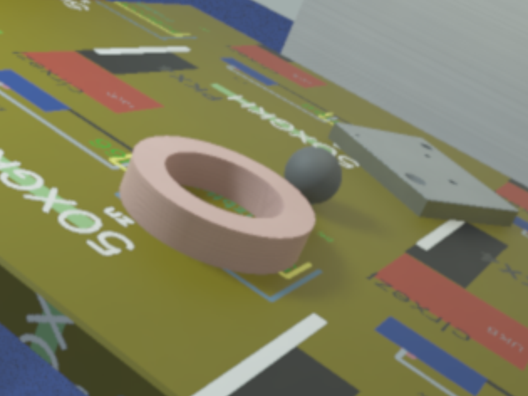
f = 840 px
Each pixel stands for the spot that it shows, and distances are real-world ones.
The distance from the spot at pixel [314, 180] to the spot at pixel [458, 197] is 172 mm.
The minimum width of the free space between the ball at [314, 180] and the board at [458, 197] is 94 mm.
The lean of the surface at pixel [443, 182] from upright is 89 degrees.
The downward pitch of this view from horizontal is 22 degrees.
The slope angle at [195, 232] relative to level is 90 degrees.
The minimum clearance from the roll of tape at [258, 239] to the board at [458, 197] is 154 mm.
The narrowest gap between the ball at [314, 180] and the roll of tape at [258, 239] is 25 mm.
